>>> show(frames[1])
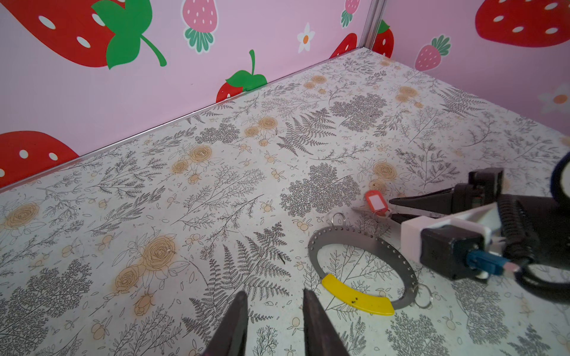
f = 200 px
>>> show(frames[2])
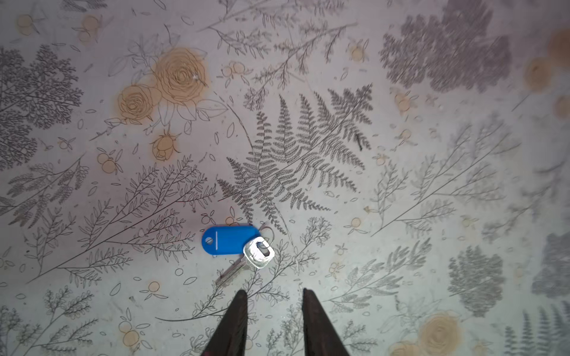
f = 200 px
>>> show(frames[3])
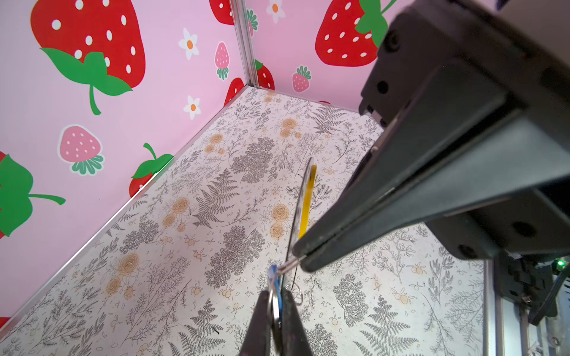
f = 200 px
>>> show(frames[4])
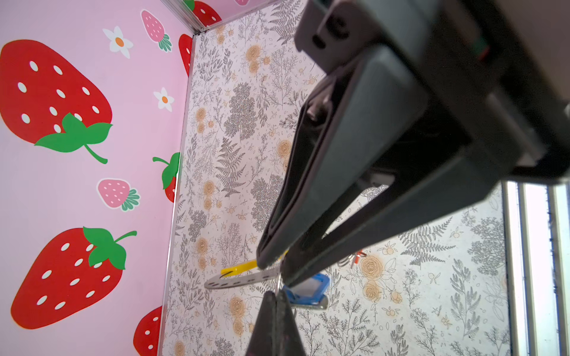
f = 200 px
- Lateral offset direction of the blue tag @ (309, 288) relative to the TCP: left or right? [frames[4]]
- Right
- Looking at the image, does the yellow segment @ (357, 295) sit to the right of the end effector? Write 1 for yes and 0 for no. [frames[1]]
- 1
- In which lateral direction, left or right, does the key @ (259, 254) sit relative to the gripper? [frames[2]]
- Left
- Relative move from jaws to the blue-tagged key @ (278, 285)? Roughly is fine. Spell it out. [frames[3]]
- Two millimetres to the right; six millimetres up; four millimetres forward
